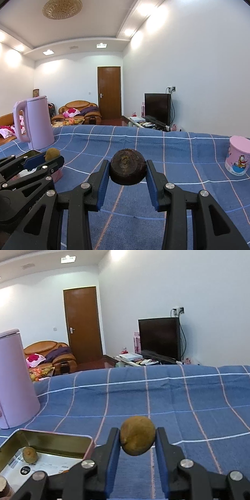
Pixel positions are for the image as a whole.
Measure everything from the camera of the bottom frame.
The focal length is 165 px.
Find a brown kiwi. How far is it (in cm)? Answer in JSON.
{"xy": [137, 436], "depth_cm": 10.6}
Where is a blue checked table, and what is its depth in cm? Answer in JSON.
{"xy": [196, 395], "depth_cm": 34.7}
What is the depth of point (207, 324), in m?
1.291
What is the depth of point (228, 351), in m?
1.183
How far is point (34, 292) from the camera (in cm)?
294.0
